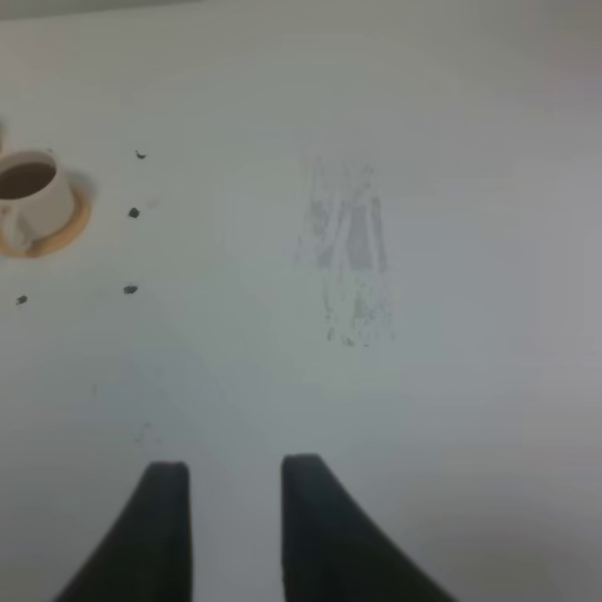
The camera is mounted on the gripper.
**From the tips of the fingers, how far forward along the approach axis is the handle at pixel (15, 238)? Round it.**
38 centimetres

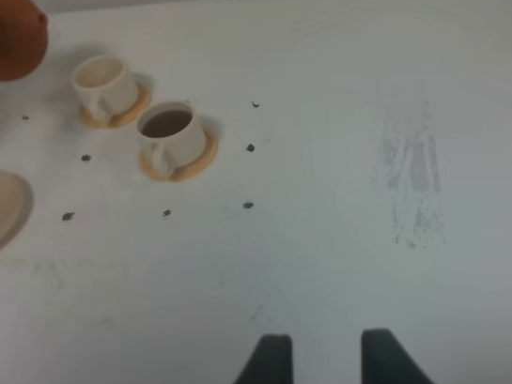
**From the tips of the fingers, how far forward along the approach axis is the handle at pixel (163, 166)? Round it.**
38 centimetres

